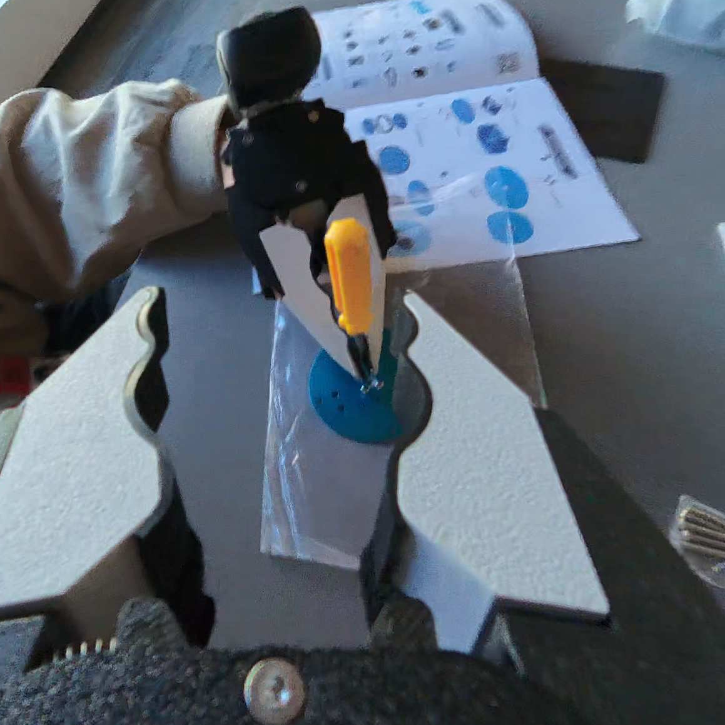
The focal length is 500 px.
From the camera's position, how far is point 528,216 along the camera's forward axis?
41.8 cm

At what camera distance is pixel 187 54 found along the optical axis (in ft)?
6.295

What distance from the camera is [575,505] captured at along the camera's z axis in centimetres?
8.0

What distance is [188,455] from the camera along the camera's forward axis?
1.031ft

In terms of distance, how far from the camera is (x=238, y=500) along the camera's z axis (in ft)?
0.985

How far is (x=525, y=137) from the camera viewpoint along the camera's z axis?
0.464 m

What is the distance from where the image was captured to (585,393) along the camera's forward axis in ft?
1.121

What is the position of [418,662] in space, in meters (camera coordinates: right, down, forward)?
(0.005, 0.030, 0.054)

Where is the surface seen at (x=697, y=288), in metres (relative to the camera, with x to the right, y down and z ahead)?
(0.219, -0.053, 0.383)

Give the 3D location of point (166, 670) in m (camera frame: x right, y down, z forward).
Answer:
(-0.021, 0.031, 0.050)

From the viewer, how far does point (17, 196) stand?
0.392m

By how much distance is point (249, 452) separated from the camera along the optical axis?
1.037 ft
